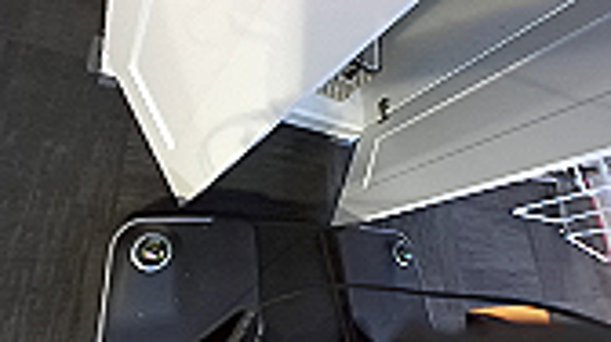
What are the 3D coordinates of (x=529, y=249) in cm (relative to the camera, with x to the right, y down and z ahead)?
(115.6, 35.1, 164.3)

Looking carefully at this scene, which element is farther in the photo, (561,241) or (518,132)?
(561,241)

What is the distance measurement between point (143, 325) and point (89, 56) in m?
0.688

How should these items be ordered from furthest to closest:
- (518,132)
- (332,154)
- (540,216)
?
(540,216) → (332,154) → (518,132)

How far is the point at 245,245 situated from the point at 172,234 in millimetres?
124

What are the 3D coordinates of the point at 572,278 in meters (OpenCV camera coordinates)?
(1.503, 0.544, 1.791)

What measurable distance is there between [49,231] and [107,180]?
0.487 feet

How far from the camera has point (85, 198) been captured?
0.697 m

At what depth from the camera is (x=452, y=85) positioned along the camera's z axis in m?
0.816

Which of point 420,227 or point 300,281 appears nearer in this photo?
point 300,281

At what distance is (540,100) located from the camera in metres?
0.571

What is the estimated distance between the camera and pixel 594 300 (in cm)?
185.0

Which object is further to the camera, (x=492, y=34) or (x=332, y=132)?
(x=332, y=132)

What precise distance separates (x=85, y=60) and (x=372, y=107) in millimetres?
837

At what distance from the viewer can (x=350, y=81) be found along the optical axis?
105.7 cm

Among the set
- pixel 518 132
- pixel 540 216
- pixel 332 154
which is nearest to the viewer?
pixel 518 132

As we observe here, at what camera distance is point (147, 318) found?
0.444 meters

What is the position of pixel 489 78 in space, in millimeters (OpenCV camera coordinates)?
(413, -224, 714)

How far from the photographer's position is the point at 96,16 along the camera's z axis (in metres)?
0.835

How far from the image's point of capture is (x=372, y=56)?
0.993 m

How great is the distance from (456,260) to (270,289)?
3.308ft

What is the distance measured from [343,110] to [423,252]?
2.017 ft

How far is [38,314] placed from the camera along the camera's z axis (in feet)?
1.943
